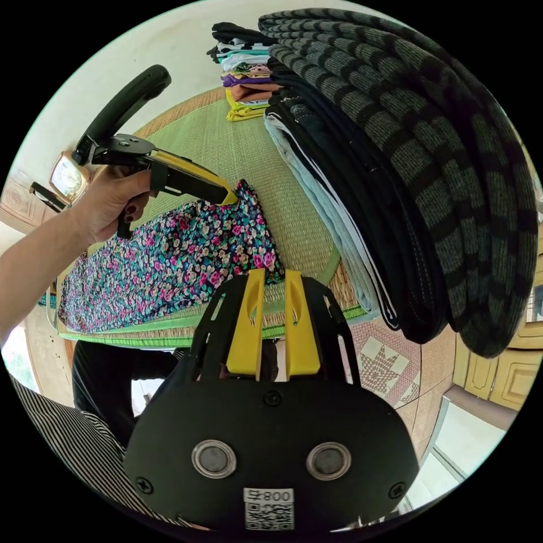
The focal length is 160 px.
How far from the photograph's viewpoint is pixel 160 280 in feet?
0.776

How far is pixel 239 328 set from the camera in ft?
0.246

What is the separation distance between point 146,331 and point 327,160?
1.245 feet

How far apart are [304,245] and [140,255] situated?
31.7 cm

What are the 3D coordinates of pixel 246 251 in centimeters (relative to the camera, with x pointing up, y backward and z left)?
(3.5, -21.7, 3.8)

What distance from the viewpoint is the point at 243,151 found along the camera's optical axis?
10.94 inches

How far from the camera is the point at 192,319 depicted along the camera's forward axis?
8.88 inches

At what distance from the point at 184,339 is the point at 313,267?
228 millimetres

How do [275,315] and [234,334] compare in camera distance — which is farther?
[275,315]

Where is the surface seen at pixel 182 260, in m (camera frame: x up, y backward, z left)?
(0.026, -0.232, 0.146)

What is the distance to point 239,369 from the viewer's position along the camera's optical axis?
60mm

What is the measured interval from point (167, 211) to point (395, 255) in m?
0.385

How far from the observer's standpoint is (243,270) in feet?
0.697

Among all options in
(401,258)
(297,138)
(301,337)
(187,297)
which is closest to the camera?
(301,337)

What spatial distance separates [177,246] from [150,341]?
18.5 centimetres

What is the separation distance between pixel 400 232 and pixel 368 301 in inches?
3.92

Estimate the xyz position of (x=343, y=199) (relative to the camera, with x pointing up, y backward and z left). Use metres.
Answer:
(0.076, -0.140, -0.069)

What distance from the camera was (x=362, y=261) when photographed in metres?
0.161

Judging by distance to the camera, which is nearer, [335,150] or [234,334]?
[234,334]

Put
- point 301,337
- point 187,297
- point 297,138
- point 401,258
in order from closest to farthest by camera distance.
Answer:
point 301,337, point 401,258, point 297,138, point 187,297

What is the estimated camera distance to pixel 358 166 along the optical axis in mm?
109

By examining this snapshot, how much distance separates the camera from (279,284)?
214 mm
